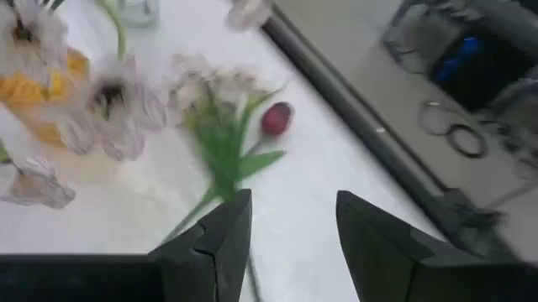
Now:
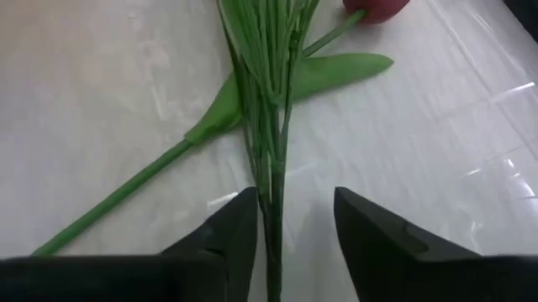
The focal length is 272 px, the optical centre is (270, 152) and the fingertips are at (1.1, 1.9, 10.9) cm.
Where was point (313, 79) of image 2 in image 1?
[248, 167]
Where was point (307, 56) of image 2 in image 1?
[247, 158]
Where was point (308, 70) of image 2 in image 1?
[245, 164]
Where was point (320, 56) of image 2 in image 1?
[253, 156]
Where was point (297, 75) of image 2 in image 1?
[241, 167]
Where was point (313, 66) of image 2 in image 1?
[248, 162]
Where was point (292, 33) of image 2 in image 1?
[234, 149]
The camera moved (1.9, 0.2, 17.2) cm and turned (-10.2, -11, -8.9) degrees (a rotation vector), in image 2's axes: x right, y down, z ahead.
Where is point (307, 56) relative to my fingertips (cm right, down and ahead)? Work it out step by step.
In image 1: (247, 158)
Lens distortion: small
With the camera's turn undone = (247, 158) rotated by (10.2, 11, 8.9) degrees = (303, 110)
Disparity in y = 110 - 56 = 54 px
Pixels from centre = 110 - 152 = -42 px
Depth = (focal length * move down - pixels from centre * move ahead) / disparity = (272 * 0.2 - (-42) * 17.2) / 54 = (54.4 - (-722.4)) / 54 = 776.8 / 54 = 14.4 cm
Right of the camera = (x - centre x) * depth / focal length = (307 - 270) * 14.4 / 272 = 2.0 cm
Down from the camera = (y - centre y) * depth / focal length = (56 - 152) * 14.4 / 272 = -5.1 cm
Offset = (right, down, depth) - fingertips = (2.0, -5.1, 14.4) - (1.1, 1.9, 10.9) = (0.9, -7.0, 3.5) cm
Between the fingers? no
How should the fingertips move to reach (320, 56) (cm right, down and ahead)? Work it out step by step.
In image 1: (253, 156)
Lens distortion: small
With the camera's turn undone = (253, 156) rotated by (10.2, 11, 8.9) degrees = (309, 108)
Disparity in y = 108 - 56 = 52 px
Pixels from centre = 108 - 152 = -44 px
Depth = (focal length * move down - pixels from centre * move ahead) / disparity = (272 * 0.2 - (-44) * 17.2) / 52 = (54.4 - (-756.8)) / 52 = 811.2 / 52 = 15.6 cm
Right of the camera = (x - centre x) * depth / focal length = (320 - 270) * 15.6 / 272 = 2.9 cm
Down from the camera = (y - centre y) * depth / focal length = (56 - 152) * 15.6 / 272 = -5.5 cm
Offset = (right, down, depth) - fingertips = (2.9, -5.5, 15.6) - (1.1, 1.9, 10.9) = (1.8, -7.4, 4.7) cm
Between the fingers? no
